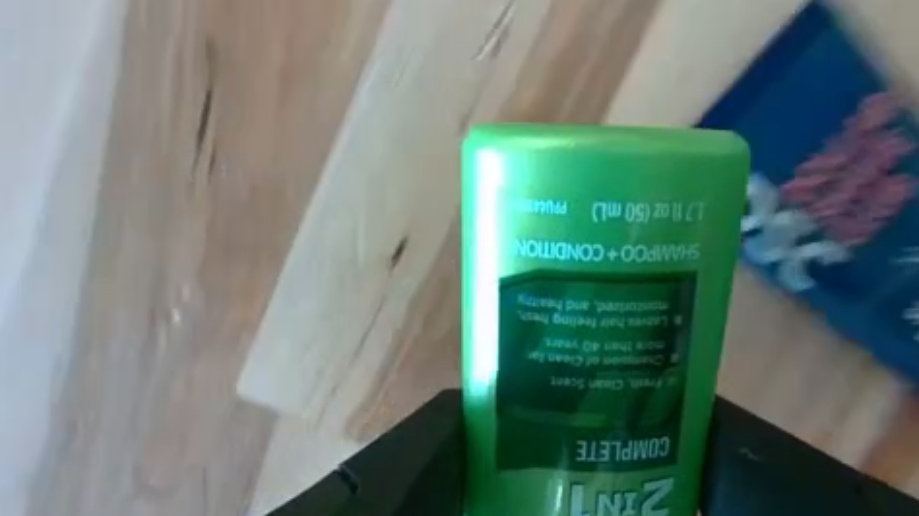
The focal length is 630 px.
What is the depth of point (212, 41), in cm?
11.0
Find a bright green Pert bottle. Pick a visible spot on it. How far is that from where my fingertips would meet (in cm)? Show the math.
Where the fingertips would meet: at (578, 432), depth ≈ 11.0 cm
Bright green Pert bottle: at (603, 206), depth ≈ 7.5 cm
Ahead = object depth - fingertip depth = 7.5 - 11.0 = -3.5 cm
Right of the fingertips ≈ 0.0 cm
Down from the fingertips ≈ -3.3 cm
Straight-line distance = sqrt(ahead^2 + right^2 + down^2) = sqrt((-3.5)^2 + 0.0^2 + (-3.3)^2) = 4.8 cm
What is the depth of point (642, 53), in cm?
11.8
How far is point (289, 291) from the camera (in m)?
0.122
